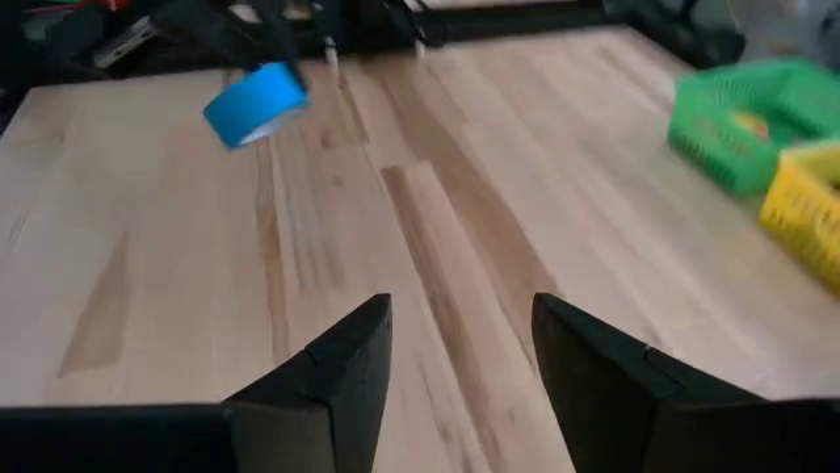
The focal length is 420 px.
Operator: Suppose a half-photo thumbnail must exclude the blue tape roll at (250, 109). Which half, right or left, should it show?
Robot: Right.
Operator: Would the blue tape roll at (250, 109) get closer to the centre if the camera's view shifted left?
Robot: Yes.
